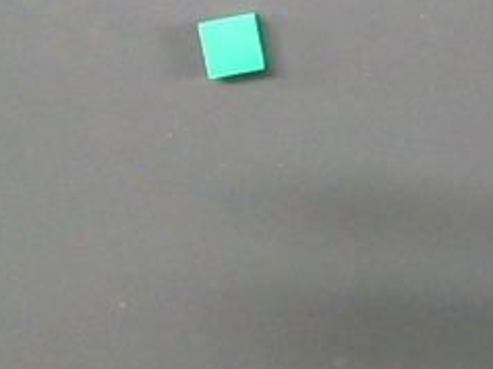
the green cube near (230, 40) width, estimated (millimeters): 36
estimated depth of the green cube near (230, 40) (millimeters): 511
